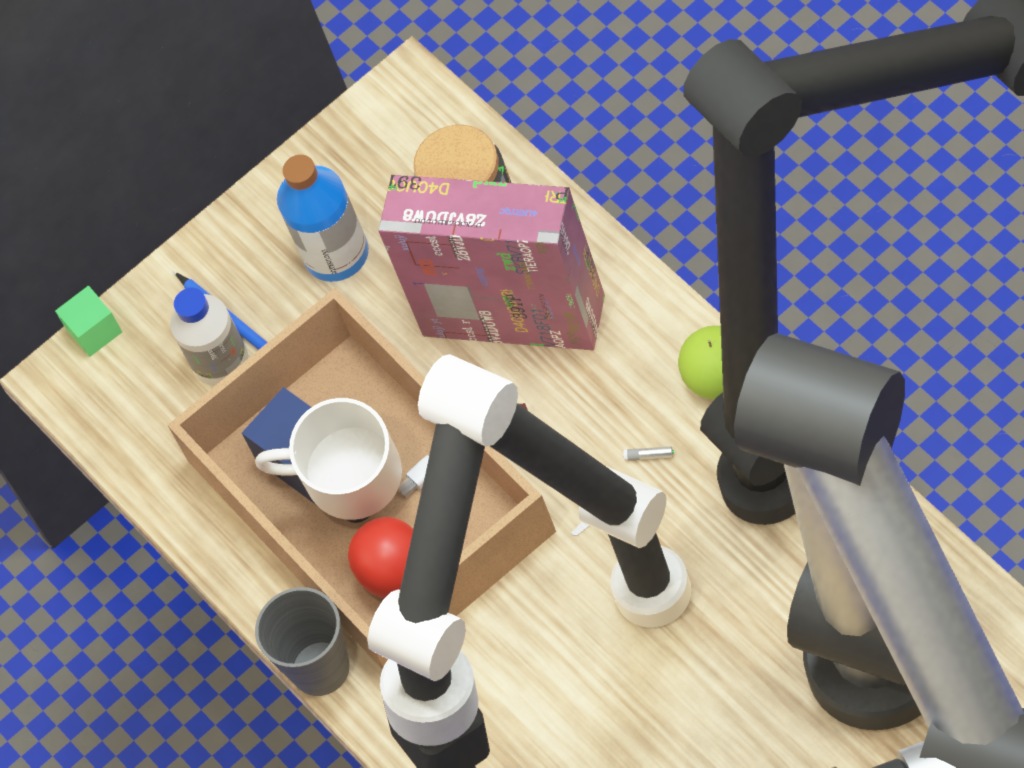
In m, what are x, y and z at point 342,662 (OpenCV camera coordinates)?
(-0.150, 0.246, 3.449)

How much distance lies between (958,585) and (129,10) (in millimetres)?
1256

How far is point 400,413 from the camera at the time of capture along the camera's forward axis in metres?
3.60

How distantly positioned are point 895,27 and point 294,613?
1409 mm

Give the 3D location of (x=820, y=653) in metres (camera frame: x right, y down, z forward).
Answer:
(0.260, 0.227, 3.287)

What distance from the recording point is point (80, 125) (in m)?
3.95

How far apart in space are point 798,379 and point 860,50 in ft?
0.94

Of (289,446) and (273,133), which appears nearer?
(289,446)

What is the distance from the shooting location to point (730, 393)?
130.83 inches

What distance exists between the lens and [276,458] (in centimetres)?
345.2

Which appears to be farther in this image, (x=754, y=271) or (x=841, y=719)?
(x=841, y=719)

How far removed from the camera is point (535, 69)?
15.137ft

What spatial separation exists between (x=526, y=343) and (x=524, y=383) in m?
0.04

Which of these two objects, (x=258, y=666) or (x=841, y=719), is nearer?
(x=841, y=719)

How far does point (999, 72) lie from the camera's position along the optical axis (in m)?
3.17

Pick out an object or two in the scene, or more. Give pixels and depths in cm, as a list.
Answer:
- plug [414, 478]: 354.5 cm
- cube [89, 321]: 366.1 cm

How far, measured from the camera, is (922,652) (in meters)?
2.99

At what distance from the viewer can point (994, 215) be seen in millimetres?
4409
